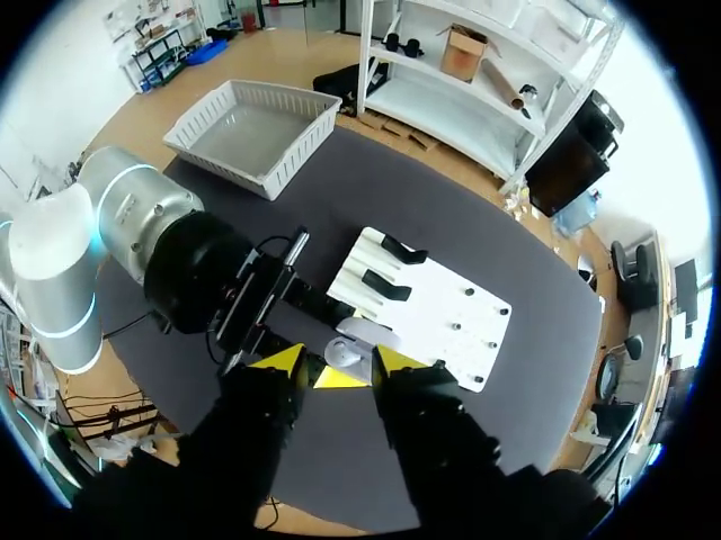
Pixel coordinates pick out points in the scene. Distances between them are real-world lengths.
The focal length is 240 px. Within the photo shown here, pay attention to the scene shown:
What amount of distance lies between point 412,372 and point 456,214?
0.38m

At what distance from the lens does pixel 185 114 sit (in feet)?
1.23

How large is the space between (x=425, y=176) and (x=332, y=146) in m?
0.19

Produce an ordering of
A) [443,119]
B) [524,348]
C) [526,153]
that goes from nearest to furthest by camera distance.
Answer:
[524,348], [526,153], [443,119]

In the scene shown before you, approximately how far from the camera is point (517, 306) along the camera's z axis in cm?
34.7

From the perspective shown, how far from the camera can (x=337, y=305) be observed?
0.555ft

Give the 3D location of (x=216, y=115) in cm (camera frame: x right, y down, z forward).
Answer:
(-33.2, -37.9, 46.0)

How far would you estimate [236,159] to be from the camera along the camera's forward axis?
428 millimetres

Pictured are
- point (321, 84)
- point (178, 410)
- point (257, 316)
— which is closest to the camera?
point (257, 316)

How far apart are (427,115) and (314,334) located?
5.161 ft

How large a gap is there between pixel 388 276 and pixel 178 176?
0.50m

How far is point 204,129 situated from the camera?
452 millimetres

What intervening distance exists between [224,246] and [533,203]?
73.86 inches

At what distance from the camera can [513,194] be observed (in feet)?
4.10

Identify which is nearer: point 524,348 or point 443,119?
point 524,348

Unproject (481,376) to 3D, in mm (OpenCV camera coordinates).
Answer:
(217, 183, 304)

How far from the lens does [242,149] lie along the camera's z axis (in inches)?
17.20

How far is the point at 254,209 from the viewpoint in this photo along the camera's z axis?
39.0 cm

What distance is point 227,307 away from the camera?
151 mm

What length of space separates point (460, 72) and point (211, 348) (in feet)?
4.68

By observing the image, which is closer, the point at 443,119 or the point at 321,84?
the point at 443,119

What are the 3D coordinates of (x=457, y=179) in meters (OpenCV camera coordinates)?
(0.712, -0.528, 1.332)

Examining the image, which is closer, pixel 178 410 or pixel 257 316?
pixel 257 316
